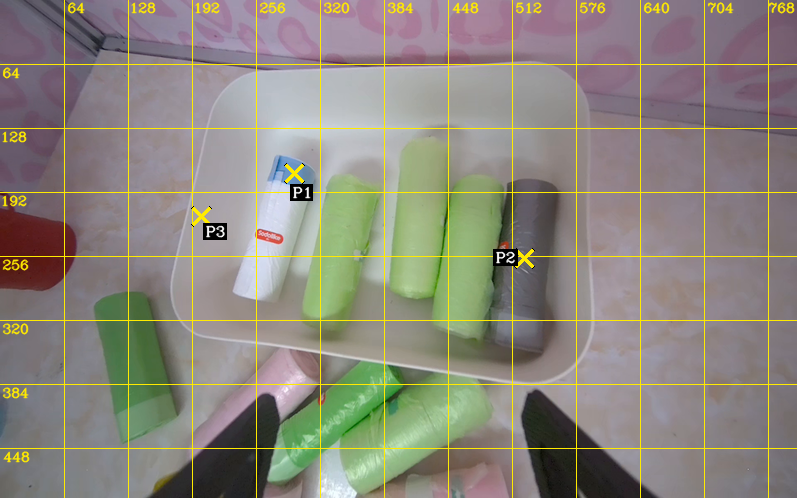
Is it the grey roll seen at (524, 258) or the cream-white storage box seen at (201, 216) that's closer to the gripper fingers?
From the fingertips, the nearer of the grey roll seen at (524, 258) and the cream-white storage box seen at (201, 216) is the grey roll.
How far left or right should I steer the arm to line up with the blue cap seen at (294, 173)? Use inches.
Measured left/right from the fingertips, the blue cap seen at (294, 173) sits 4.3 inches left.
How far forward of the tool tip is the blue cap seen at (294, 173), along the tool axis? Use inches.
In the pointing direction, the distance still to close between the jaws and the blue cap seen at (294, 173) is 9.4 inches.
